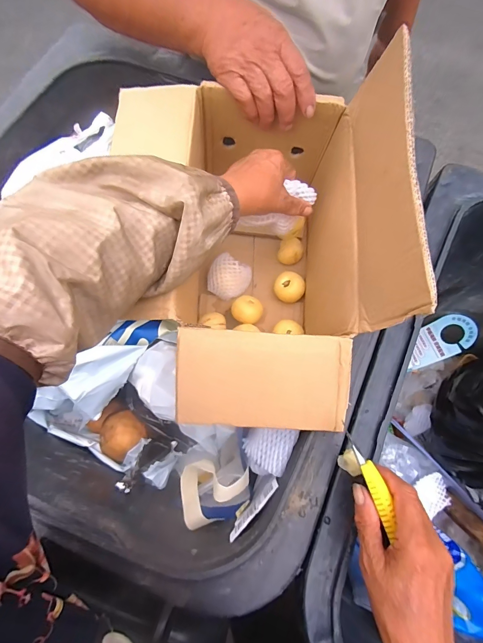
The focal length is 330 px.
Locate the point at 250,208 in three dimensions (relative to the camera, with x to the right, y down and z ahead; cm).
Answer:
(0.9, -11.7, 33.8)

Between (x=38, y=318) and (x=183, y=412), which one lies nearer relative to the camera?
(x=38, y=318)

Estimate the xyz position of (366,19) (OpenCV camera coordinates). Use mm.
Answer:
(176, -426, 462)

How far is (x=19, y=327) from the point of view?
0.618ft

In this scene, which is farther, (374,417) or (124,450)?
(124,450)

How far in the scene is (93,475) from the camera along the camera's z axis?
16.55 inches

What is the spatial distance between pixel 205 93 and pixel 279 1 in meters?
0.174

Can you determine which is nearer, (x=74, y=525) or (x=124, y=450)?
(x=74, y=525)

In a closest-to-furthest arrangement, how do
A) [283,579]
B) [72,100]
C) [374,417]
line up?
[283,579]
[374,417]
[72,100]

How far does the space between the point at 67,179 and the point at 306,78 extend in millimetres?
284

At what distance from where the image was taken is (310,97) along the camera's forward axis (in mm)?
377

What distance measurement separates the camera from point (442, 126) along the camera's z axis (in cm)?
130.3

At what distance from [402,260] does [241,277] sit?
256mm

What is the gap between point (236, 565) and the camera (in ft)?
1.007

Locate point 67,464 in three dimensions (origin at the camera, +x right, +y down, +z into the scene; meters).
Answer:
(-0.224, 0.184, 0.423)

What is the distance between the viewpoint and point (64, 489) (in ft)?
1.158

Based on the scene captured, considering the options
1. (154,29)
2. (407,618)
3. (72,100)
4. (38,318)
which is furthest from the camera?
(72,100)

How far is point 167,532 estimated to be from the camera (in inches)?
14.29

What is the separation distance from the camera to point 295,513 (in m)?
0.321

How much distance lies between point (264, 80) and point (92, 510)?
1.618ft

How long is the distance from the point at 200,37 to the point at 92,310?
0.351 meters

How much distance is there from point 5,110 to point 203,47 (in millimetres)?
284

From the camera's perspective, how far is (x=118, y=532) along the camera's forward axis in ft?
1.048
